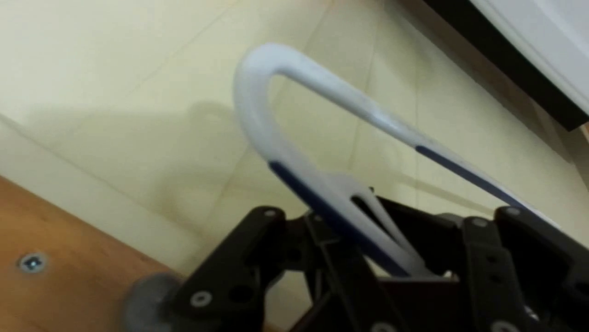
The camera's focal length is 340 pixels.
Looking at this photo, is the spot at pixel 505,269 or the spot at pixel 500,155 farther from where the picture was taken? Answer: The spot at pixel 500,155 sits farther back.
Estimate the camera's range to the spot at pixel 182,30. (in mm) Answer: Looks like 288 millimetres.
Hey, which is nearer the camera, the spot at pixel 224,307 or the spot at pixel 499,86? Answer: The spot at pixel 224,307 is the nearer one.
Calculate the distance from the spot at pixel 505,269 to the spot at pixel 224,307. (in mm) Answer: That's roughly 71 millimetres.
Tell me the distance from the viewpoint to the spot at pixel 419,48. (in mm) Answer: Somewhere near 612 millimetres.
Please tell me the depth of the spot at pixel 43,164 as seen from the camera. (in mm) Answer: 150 millimetres.
